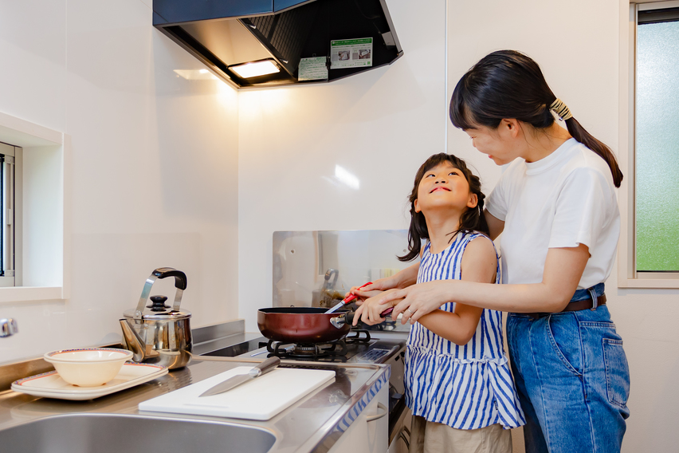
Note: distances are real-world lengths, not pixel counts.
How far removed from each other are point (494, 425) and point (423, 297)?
30 centimetres

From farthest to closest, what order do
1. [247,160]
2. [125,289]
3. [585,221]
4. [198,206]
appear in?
[247,160] → [198,206] → [125,289] → [585,221]

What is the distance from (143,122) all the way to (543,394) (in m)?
1.10

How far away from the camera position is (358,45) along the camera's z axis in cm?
178

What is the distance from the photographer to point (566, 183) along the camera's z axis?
1.01 m

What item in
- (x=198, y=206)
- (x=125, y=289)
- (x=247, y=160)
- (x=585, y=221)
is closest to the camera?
(x=585, y=221)

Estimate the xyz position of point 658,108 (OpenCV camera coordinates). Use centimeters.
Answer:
(106, -39, 177)

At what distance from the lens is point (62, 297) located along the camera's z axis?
40.2 inches

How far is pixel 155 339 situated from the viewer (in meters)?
1.04

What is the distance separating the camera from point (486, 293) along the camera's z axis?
99 cm

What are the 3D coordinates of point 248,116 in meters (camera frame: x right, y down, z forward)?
(-0.33, -0.40, 1.91)

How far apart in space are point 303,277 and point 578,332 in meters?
0.96

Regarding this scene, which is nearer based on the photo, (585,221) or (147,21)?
(585,221)

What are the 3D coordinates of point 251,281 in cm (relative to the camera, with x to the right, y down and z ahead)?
(-31, 19, 189)

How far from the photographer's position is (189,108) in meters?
1.55

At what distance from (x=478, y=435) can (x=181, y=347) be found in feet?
2.00

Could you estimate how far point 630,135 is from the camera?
1.72m

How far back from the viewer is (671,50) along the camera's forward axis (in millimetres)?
1784

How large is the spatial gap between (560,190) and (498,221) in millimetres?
336

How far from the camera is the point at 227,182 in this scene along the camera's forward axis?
1.82 meters

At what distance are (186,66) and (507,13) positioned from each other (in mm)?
1037

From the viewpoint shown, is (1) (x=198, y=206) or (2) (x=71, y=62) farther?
(1) (x=198, y=206)
